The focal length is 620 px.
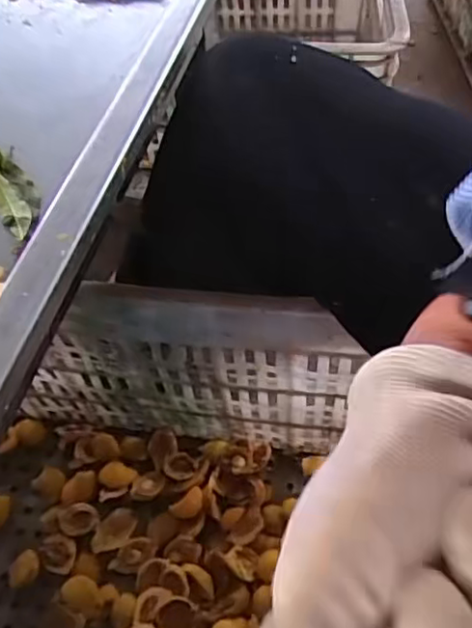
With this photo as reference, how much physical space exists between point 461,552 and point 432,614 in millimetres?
18

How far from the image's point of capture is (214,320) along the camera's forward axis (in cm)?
48.2

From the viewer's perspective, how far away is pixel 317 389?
0.557 m

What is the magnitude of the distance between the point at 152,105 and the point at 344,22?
0.825 m

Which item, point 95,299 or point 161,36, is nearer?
point 161,36

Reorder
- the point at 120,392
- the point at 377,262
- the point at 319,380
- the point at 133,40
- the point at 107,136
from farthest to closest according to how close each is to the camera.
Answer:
the point at 120,392 > the point at 319,380 > the point at 133,40 > the point at 377,262 > the point at 107,136

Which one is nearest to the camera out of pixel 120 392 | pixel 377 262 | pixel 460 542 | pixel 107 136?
pixel 460 542

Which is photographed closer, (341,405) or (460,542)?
(460,542)

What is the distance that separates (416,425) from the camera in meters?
0.197

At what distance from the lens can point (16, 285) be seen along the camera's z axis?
270 mm

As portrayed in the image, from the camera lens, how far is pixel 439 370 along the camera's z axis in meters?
0.208

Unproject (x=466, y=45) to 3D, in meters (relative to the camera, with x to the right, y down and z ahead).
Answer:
(0.417, -0.485, 1.076)

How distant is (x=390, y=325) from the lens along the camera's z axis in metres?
0.381

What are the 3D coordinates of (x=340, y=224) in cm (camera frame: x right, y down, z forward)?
(5.8, -5.0, 34.0)

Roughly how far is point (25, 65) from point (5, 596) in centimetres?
48.9

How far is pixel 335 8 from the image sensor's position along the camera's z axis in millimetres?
1008

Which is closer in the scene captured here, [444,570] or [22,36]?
[444,570]

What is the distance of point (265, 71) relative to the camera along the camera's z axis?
0.336m

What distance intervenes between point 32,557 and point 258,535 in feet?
0.722

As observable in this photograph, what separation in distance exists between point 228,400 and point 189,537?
0.460ft

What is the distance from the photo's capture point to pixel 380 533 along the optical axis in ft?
0.570

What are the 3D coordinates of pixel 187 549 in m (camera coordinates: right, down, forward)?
(-0.046, 0.226, 0.622)

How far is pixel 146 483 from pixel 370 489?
51.4 cm
